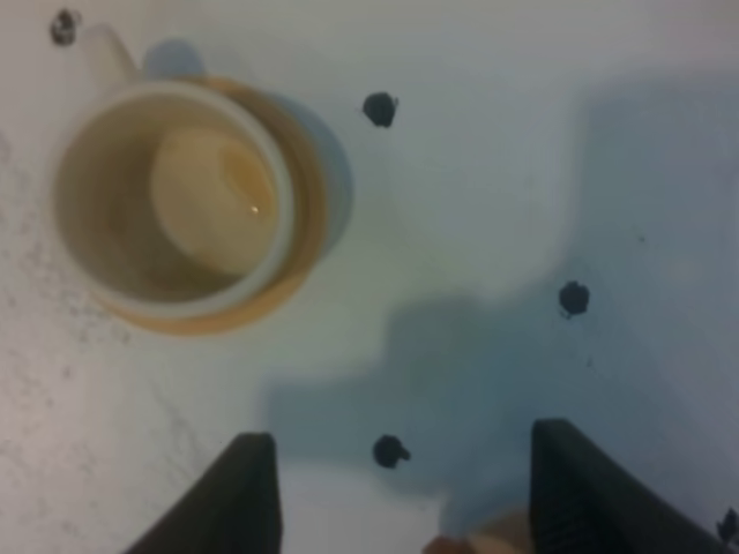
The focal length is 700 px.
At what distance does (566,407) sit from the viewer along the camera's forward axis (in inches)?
8.28

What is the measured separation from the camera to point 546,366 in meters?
0.210

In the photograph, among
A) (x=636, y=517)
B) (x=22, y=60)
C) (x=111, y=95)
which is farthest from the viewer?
(x=22, y=60)

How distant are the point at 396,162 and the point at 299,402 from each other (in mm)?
75

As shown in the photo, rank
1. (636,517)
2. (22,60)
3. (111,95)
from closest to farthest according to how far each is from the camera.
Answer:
1. (636,517)
2. (111,95)
3. (22,60)

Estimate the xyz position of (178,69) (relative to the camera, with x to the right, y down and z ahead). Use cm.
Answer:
(-5.4, -5.8, 19.8)

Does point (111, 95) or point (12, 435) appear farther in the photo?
point (12, 435)

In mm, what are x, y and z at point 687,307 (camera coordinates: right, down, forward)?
(95, 9, 214)

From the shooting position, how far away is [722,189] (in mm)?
214

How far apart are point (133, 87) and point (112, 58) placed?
1.76 inches

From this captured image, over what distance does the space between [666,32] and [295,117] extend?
113 mm

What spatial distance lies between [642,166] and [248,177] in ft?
0.381

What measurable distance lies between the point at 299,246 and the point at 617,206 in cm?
9.5

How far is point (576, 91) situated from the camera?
0.209 meters

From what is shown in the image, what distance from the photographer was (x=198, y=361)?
0.200 meters

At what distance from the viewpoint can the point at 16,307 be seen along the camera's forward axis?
0.195 meters

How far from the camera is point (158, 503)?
20.0 centimetres

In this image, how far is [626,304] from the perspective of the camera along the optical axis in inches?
8.34

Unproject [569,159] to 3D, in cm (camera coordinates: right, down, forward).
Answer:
(5.8, -3.5, 20.9)

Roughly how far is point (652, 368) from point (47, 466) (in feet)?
0.579

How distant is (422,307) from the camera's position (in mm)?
206

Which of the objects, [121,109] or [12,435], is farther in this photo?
[12,435]

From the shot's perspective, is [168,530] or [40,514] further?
[40,514]
